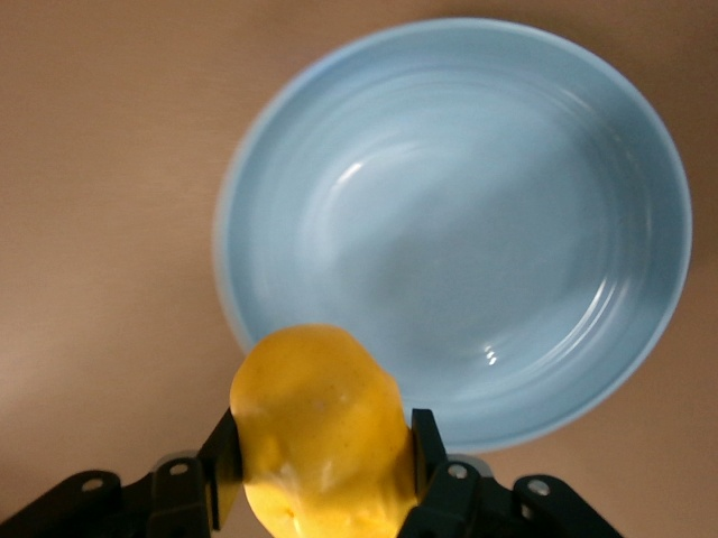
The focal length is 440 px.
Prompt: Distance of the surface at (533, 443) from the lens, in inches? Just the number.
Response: 9.7

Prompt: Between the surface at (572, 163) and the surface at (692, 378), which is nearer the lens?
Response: surface at (572, 163)

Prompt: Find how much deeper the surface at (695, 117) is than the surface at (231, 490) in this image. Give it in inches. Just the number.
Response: 1.5

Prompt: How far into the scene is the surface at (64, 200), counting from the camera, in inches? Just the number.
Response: 8.7

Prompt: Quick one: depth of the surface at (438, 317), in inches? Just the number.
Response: 8.5

